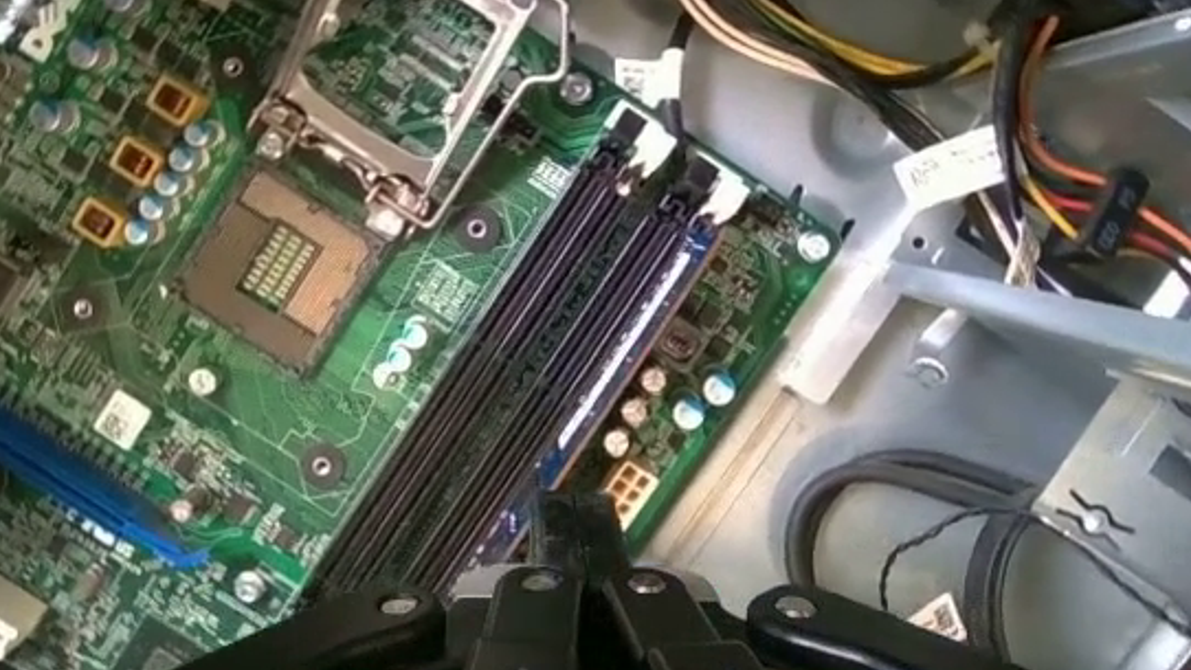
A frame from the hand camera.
- narrower than 3 cm, the white label seen at 961,165? Return a boolean.
- true
- Of the white label seen at 961,165 and the motherboard seen at 242,251, which is a longer way from the camera? Reply in plain English.
- Measured from the camera, the farther of the white label seen at 961,165 and the motherboard seen at 242,251 is the motherboard.
- How far are the white label seen at 961,165 and the motherboard seen at 242,251 from each other? Reply in plain English.
- The straight-line distance between the white label seen at 961,165 and the motherboard seen at 242,251 is 17.3 cm.
